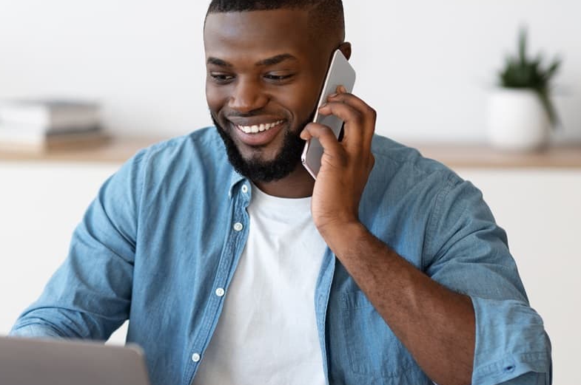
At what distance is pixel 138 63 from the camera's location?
3.40 meters

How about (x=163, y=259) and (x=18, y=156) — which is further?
(x=18, y=156)

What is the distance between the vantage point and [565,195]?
3.13 metres

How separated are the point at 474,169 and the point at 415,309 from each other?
1499mm

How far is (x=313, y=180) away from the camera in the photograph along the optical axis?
192 centimetres

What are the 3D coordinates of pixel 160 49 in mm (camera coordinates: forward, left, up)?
(3388, 372, 410)

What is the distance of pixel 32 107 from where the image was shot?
3.13m

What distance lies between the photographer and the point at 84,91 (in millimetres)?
3415

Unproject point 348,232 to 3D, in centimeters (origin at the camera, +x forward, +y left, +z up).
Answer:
(171, -8, -6)

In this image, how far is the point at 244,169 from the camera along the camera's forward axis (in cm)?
187

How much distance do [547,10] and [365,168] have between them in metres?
1.78

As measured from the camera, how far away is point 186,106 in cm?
341

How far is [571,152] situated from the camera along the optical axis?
3.31m

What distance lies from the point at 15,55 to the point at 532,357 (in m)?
2.22

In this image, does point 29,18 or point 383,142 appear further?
point 29,18

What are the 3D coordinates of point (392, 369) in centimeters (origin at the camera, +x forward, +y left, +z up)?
(180, -15, -27)

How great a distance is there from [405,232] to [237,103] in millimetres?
324

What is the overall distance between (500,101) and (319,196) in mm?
1618

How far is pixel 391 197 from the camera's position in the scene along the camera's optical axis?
187 cm

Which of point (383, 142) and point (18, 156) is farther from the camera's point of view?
point (18, 156)

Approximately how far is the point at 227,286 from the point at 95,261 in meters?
0.22
